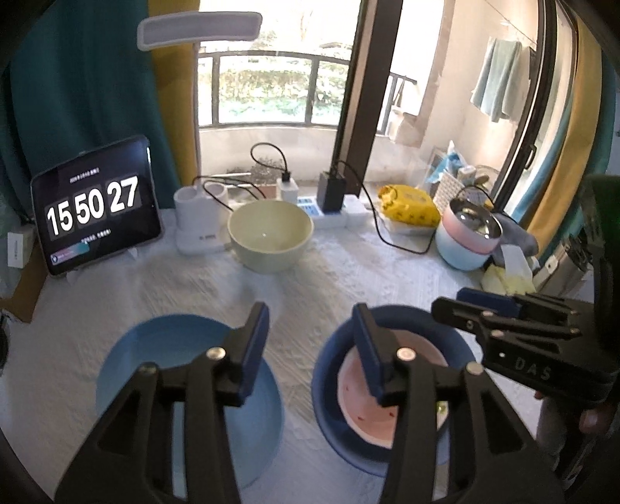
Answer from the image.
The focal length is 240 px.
Input: Do you think pixel (416,312) or pixel (189,384) is closer to the camera?
Output: pixel (189,384)
Input: Do you think pixel (307,320) or pixel (261,385) is closer to the camera?
Output: pixel (261,385)
Input: Compute the depth of pixel (144,261) in camera coordinates. Use cm.
Output: roughly 30.7 cm
Input: Is pixel (171,285) more distant from the camera than 10 cm?
Output: yes
Input: Estimate the distance from the camera to pixel (142,255). Use cm.
Output: roughly 31.4 cm
